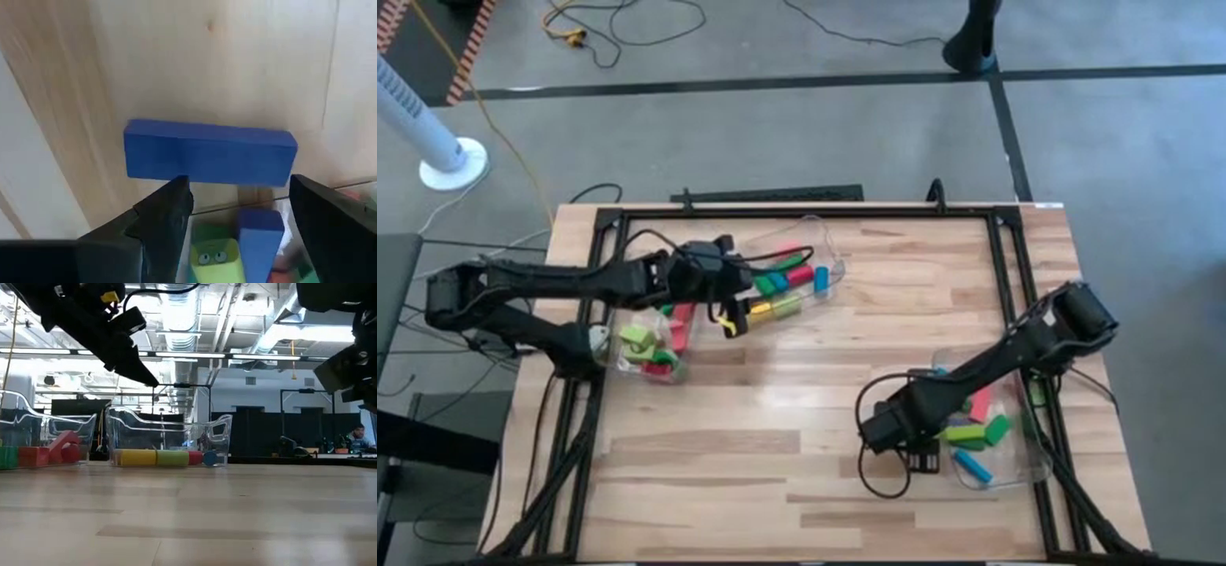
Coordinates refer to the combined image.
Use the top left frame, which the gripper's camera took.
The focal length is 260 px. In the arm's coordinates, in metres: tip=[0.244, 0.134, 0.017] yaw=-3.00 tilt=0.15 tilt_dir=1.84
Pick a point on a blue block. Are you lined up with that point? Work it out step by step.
Blue block: pixel (258, 235)
Spot straight below the gripper: (242, 172)
Gap right in the picture ≈ 0.010 m
Gap up in the picture ≈ -0.039 m
Picture right, in the arm's axes = (cos(yaw), sin(yaw)) = (cos(-3.00), sin(-3.00)) = (-0.990, -0.141)
Picture up, in the arm's axes = (-sin(yaw), cos(yaw)) = (0.141, -0.990)
Move = gap right * picture right + gap up * picture up = 0.010 * (-0.990, -0.141) + (-0.039) * (0.141, -0.990) = (-0.015, 0.037) m
Target = tip + move = (0.244, 0.134) + (-0.015, 0.037) = (0.229, 0.171) m
Length of the move = sqrt((-0.015)^2 + 0.037^2) = 0.040 m
Lined up (within 0.02 m)? 0.040 >= 0.02, so no
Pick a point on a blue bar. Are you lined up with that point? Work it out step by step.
Blue bar: pixel (209, 153)
Spot straight below the gripper: (242, 172)
Gap right in the picture ≈ -0.016 m
Gap up in the picture ≈ 0.010 m
Picture right, in the arm's axes = (cos(yaw), sin(yaw)) = (cos(-3.00), sin(-3.00)) = (-0.990, -0.141)
Picture up, in the arm's axes = (-sin(yaw), cos(yaw)) = (0.141, -0.990)
Move = gap right * picture right + gap up * picture up = -0.016 * (-0.990, -0.141) + 0.010 * (0.141, -0.990) = (0.017, -0.008) m
Target = tip + move = (0.244, 0.134) + (0.017, -0.008) = (0.261, 0.126) m
Length of the move = sqrt(0.017^2 + (-0.008)^2) = 0.019 m
Lined up (within 0.02 m)? 0.019 < 0.02, so yes
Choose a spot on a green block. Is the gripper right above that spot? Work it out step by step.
Green block: pixel (215, 256)
Spot straight below the gripper: (242, 172)
Gap right in the picture ≈ -0.013 m
Gap up in the picture ≈ -0.049 m
Picture right, in the arm's axes = (cos(yaw), sin(yaw)) = (cos(-3.00), sin(-3.00)) = (-0.990, -0.141)
Picture up, in the arm's axes = (-sin(yaw), cos(yaw)) = (0.141, -0.990)
Move = gap right * picture right + gap up * picture up = -0.013 * (-0.990, -0.141) + (-0.049) * (0.141, -0.990) = (0.006, 0.050) m
Target = tip + move = (0.244, 0.134) + (0.006, 0.050) = (0.250, 0.184) m
Length of the move = sqrt(0.006^2 + 0.050^2) = 0.050 m
Lined up (within 0.02 m)? 0.050 >= 0.02, so no
